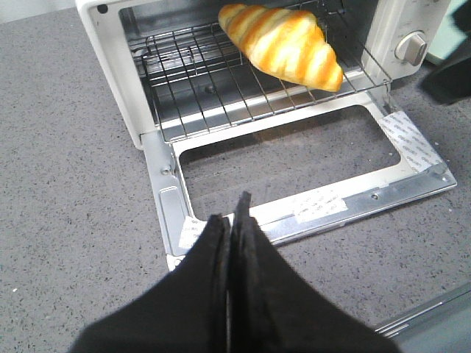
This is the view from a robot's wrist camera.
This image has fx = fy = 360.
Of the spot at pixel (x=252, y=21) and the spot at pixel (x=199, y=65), the spot at pixel (x=252, y=21) is higher.
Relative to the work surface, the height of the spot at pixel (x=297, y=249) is 0.000 metres.
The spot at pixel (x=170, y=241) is 0.036 metres above the work surface.
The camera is 0.338 metres above the work surface.
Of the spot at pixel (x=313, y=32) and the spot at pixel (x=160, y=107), the spot at pixel (x=313, y=32) is higher.
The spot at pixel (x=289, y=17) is 0.131 metres above the work surface.
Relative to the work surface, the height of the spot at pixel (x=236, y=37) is 0.103 metres.
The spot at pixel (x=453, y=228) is 0.000 metres above the work surface.
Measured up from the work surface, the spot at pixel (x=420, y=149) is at 0.039 metres.
